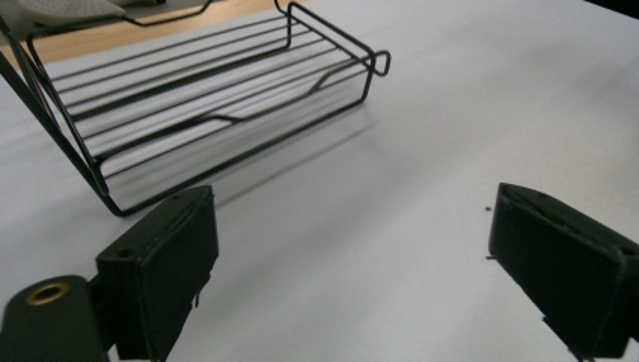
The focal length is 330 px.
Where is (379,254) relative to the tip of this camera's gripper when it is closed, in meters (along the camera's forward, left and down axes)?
(0.072, -0.024, 0.034)

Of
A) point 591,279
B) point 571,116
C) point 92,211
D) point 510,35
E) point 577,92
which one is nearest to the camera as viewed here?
point 591,279

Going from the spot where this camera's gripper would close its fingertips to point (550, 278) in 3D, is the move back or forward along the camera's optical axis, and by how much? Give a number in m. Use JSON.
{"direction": "back", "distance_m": 0.042}

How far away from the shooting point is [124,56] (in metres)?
0.30

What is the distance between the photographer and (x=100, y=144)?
0.22m

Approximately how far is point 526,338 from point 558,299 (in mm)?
117

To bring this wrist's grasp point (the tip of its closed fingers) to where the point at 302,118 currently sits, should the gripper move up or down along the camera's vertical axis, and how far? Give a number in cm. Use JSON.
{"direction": "up", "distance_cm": 5.7}

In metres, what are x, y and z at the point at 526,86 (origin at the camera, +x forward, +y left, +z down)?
(0.314, -0.200, -0.091)

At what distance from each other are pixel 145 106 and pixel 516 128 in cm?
29.9

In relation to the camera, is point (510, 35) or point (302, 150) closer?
point (302, 150)

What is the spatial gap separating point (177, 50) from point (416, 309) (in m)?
0.30

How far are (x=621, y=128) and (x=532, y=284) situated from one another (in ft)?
0.98

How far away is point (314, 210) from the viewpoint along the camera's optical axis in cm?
20.2

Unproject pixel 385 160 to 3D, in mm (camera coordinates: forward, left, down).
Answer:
(234, -46, -15)

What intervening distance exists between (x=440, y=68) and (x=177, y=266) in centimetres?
32.3

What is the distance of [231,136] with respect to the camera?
239 mm

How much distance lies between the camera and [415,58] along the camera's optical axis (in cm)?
33.3

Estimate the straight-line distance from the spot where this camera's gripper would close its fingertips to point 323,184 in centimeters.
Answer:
10.2

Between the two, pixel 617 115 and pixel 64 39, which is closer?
pixel 617 115

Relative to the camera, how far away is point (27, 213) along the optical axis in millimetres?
185

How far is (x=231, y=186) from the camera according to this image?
20.9 cm

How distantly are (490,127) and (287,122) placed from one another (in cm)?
16.7

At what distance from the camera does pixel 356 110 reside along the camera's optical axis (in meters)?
0.27

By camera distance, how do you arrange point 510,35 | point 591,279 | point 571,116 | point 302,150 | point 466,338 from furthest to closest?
point 510,35 → point 571,116 → point 302,150 → point 466,338 → point 591,279

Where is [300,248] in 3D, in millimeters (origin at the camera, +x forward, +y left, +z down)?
(184, 11, 38)

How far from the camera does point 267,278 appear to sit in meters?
0.17

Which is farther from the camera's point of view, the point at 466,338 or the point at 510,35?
the point at 510,35
